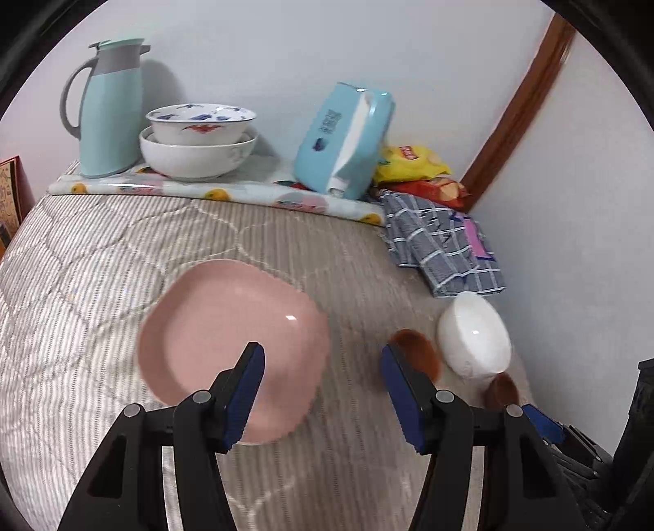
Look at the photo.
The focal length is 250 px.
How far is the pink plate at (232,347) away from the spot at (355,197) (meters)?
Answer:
0.333 meters
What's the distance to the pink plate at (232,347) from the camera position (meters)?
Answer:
0.205 meters
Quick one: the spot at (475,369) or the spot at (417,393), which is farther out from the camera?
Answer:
The spot at (475,369)
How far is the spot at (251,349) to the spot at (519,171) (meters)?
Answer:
0.734 meters
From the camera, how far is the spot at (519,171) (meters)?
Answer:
0.463 meters
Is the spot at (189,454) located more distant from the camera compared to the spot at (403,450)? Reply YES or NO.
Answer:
NO
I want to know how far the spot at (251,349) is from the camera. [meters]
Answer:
0.109 meters
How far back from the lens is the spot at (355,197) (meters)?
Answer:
0.426 meters
